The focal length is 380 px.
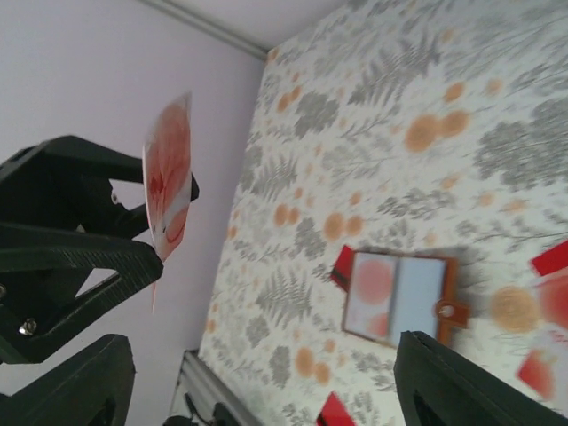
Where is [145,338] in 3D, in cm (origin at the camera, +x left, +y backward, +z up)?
(30.8, -81.9, -27.7)

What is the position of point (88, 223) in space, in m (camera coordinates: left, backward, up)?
(0.111, -0.209, -0.006)

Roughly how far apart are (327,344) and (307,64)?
501mm

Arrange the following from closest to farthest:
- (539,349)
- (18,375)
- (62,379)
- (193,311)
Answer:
(62,379) → (539,349) → (18,375) → (193,311)

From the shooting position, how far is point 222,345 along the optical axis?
744mm

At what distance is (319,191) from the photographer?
1.964 ft

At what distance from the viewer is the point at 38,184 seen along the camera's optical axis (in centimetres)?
18.1

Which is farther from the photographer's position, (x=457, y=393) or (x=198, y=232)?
(x=198, y=232)

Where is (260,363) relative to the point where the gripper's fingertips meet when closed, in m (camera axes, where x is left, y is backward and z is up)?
(0.036, -0.530, -0.214)

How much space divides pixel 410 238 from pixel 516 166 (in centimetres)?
12.7

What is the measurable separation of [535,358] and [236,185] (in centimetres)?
69.9

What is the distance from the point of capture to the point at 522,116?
36.9 centimetres

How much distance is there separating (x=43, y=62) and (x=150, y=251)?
72.4 cm

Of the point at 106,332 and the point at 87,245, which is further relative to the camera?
the point at 106,332

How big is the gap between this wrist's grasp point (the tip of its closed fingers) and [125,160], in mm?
132

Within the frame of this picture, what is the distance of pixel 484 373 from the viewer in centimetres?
7.0

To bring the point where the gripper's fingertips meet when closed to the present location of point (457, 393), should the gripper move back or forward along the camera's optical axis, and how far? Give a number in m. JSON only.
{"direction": "back", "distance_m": 0.028}

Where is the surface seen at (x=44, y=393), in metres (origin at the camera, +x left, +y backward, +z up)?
(0.040, -0.060, -0.030)

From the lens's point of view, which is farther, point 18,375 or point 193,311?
point 193,311

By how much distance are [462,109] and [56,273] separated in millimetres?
416

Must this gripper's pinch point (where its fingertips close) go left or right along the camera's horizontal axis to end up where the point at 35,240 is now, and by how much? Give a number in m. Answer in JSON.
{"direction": "left", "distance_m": 0.086}

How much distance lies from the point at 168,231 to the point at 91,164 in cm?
6.8

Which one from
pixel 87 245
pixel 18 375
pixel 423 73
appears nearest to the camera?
pixel 87 245

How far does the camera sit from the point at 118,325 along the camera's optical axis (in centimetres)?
78.5

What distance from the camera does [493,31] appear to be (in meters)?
0.416

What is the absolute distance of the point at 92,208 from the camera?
20.1cm

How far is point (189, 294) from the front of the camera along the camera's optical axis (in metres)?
0.868
